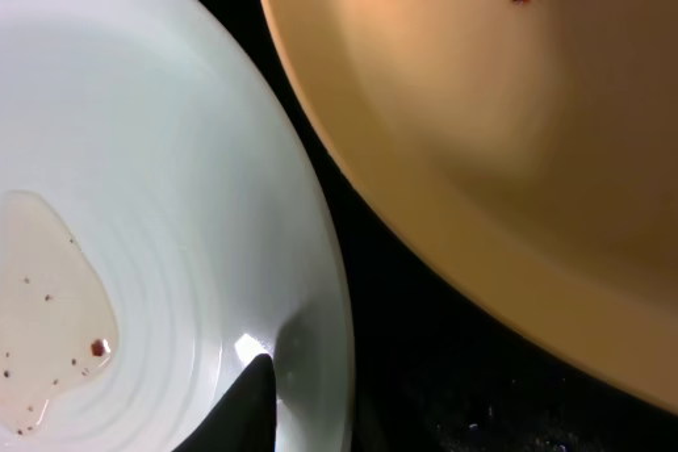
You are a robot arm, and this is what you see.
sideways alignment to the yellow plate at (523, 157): Right 39 mm.
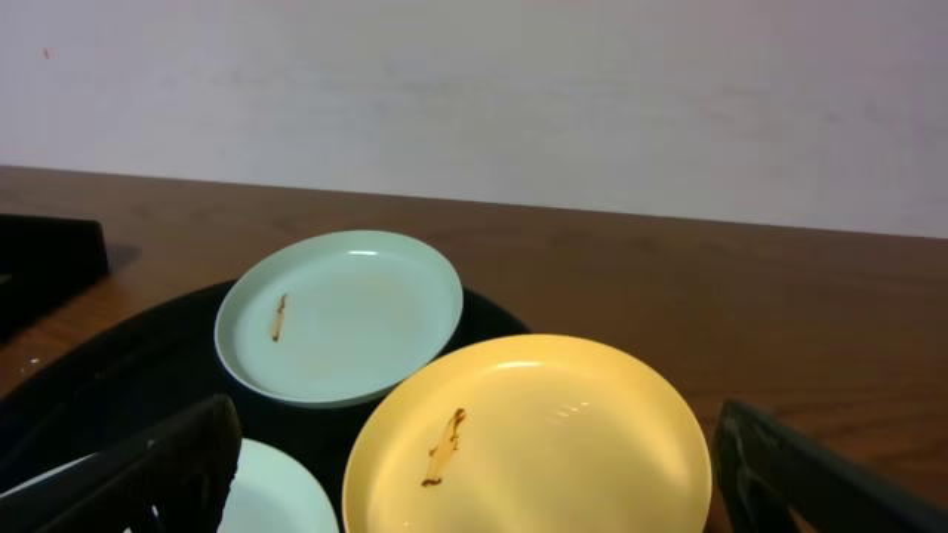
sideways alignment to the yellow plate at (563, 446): Right 53 mm.
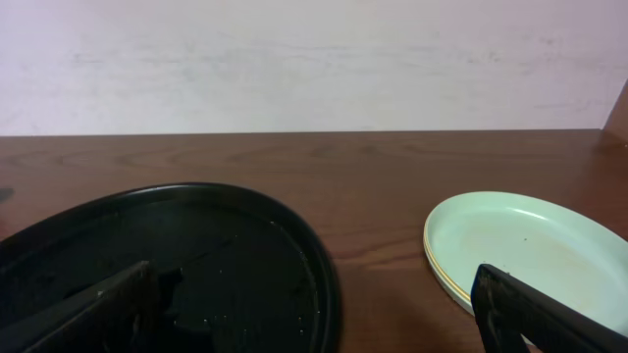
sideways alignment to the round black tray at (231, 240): Left 93 mm.
